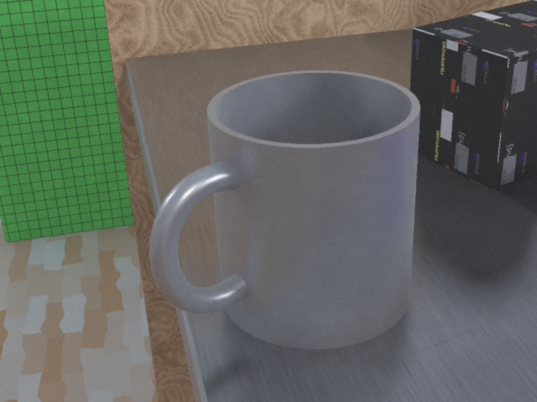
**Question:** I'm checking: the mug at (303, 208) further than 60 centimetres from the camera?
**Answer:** nope

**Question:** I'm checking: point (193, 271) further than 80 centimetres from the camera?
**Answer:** nope

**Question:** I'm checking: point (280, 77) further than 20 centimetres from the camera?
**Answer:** yep

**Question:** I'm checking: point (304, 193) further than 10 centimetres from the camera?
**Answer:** yep

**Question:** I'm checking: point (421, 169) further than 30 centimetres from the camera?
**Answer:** yep

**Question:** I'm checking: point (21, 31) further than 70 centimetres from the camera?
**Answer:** yep

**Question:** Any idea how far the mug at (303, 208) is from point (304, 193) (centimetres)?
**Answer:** 0.6 centimetres

